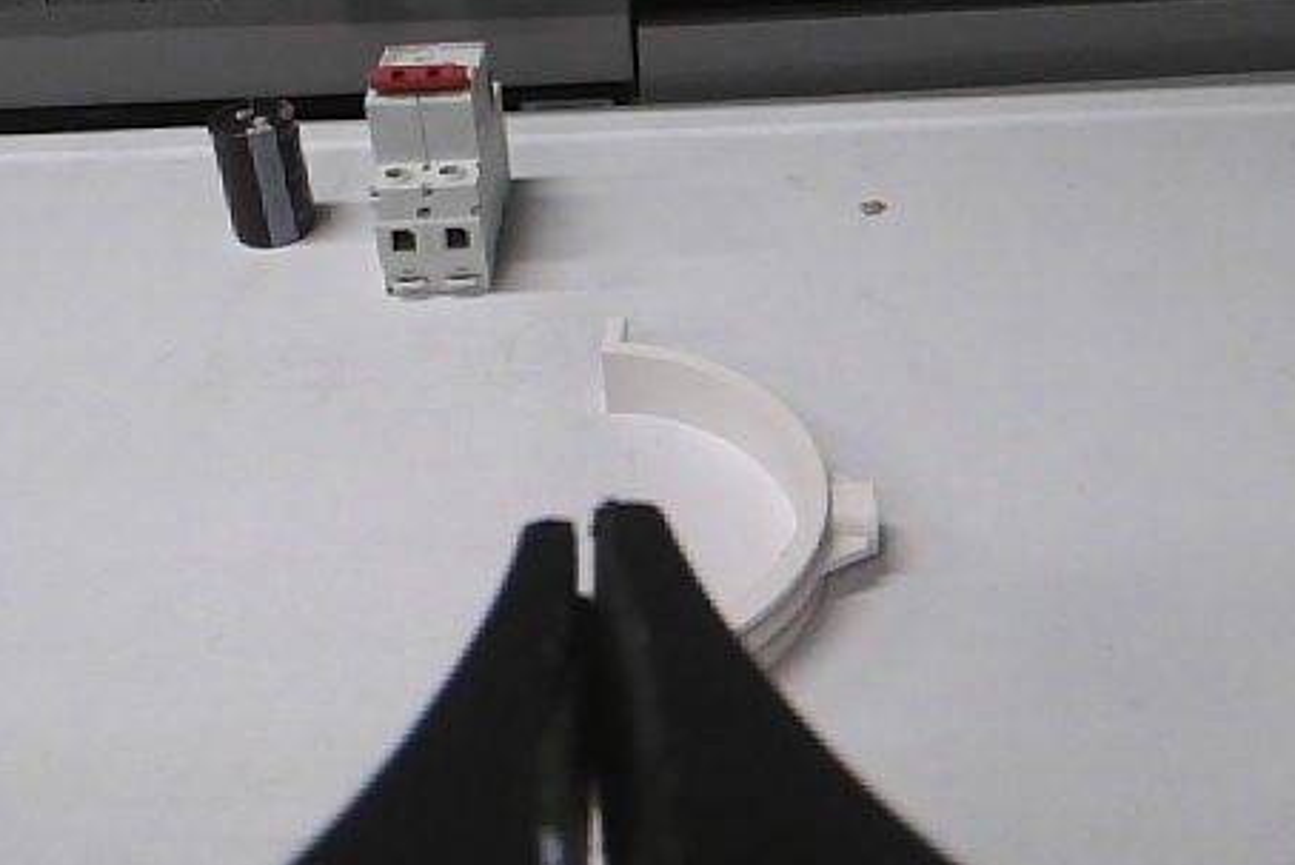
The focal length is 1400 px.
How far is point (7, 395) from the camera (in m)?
0.439
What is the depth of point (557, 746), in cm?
8.3
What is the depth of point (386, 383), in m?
0.429
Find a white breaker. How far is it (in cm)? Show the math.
Location: (437, 178)
Opposite edges: (434, 42), (443, 293)
Size in pixels = sqrt((443 - 434)^2 + (293 - 42)^2) = 251 px
Real size: about 8.4 cm
Depth = focal length * real size / size in pixels = 1400 * 8.4 / 251 = 46.9 cm
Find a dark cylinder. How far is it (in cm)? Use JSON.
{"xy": [266, 178], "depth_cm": 49.1}
